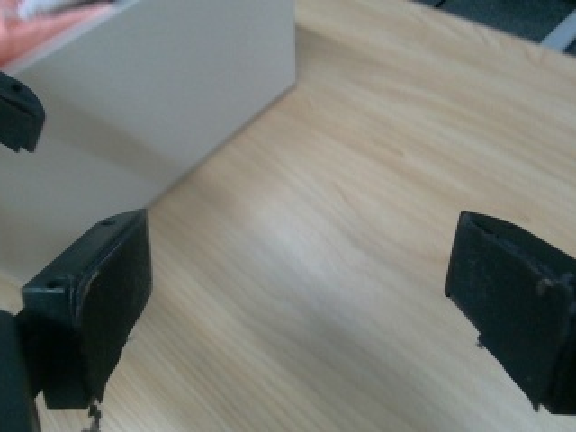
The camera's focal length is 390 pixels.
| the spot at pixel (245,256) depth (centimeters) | 27.3 |
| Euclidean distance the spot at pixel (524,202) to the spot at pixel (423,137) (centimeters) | 8.7 |
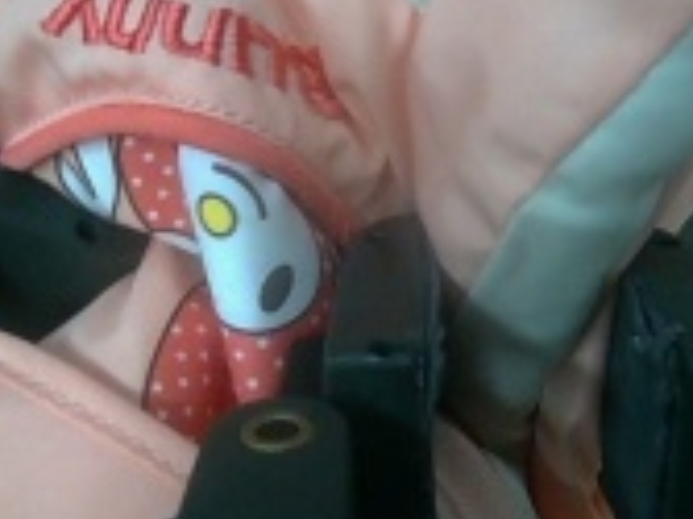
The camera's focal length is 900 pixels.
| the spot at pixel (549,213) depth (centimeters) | 8.1 |
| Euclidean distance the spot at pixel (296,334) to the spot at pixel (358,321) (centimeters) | 1.5 |
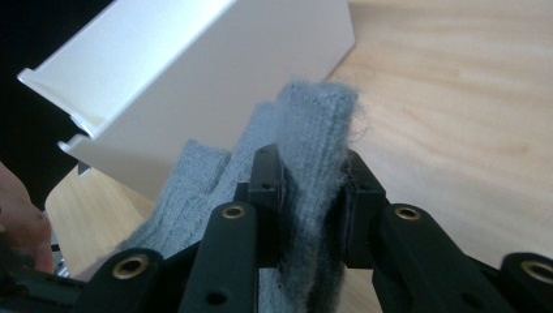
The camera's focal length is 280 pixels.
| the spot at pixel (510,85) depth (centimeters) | 24.1 |
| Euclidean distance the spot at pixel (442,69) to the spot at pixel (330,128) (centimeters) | 25.6 |
